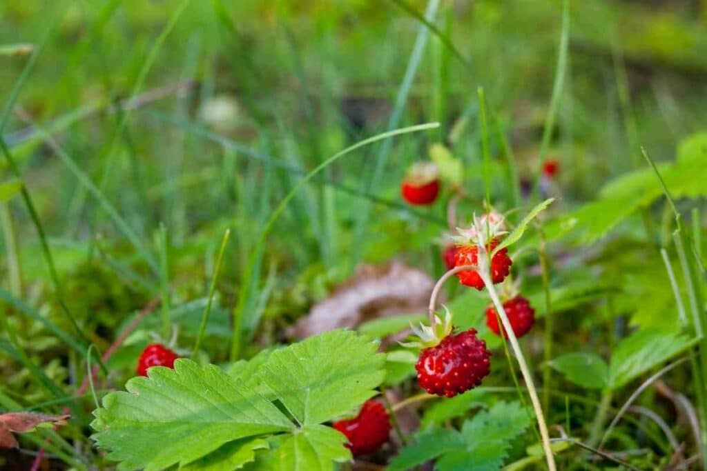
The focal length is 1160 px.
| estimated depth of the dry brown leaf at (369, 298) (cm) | 29.4 |
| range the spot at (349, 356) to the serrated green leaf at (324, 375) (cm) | 0.5 |
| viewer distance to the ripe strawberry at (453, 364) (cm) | 18.7 |
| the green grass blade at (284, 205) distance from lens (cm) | 23.0 |
